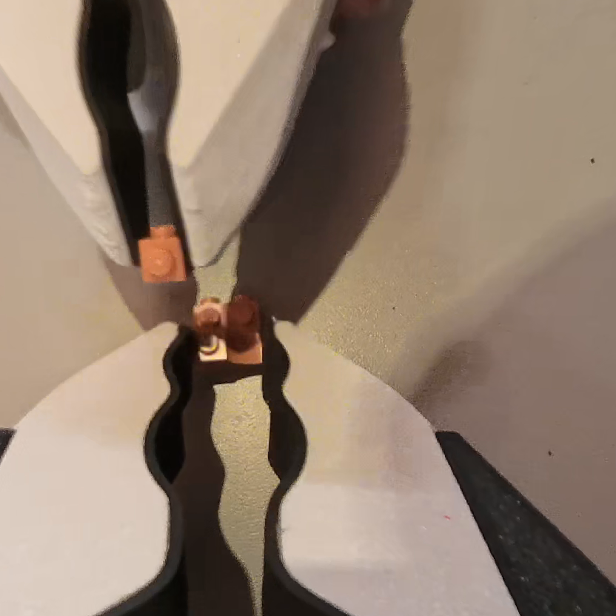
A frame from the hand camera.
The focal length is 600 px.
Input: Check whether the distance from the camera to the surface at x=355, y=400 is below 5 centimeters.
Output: No.
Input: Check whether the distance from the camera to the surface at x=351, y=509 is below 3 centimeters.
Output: No.
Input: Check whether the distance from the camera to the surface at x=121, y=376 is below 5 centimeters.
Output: No.
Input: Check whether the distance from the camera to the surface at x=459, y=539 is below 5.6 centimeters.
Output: No.
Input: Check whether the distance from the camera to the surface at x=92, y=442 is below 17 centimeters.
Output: Yes.
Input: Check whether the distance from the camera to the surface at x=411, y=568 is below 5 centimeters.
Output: No.
